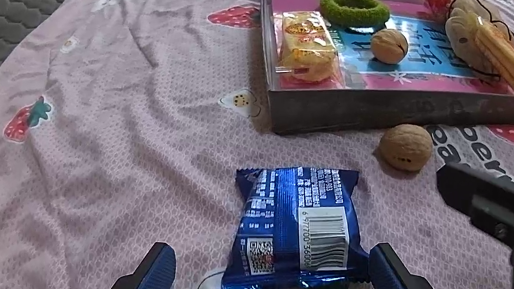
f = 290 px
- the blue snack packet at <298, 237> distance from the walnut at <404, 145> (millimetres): 90
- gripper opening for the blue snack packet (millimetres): 54
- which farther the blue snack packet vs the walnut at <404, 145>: walnut
